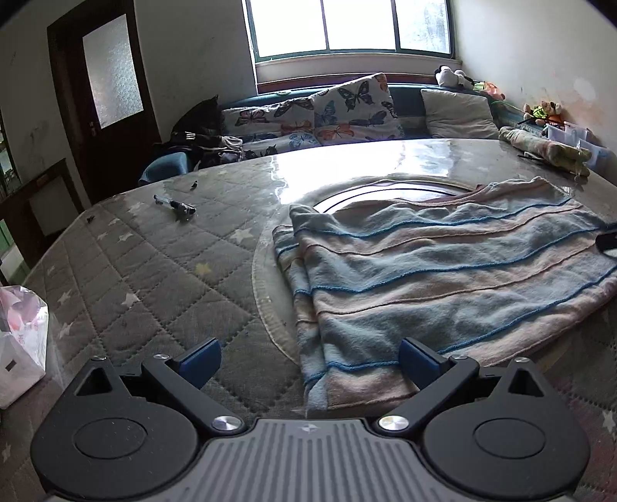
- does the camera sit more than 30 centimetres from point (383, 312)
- No.
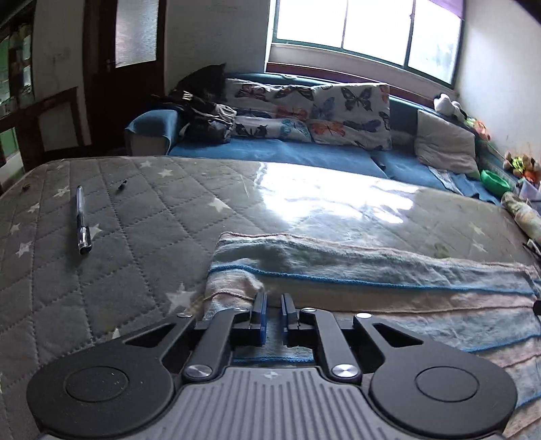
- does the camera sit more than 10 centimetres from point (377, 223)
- Yes.
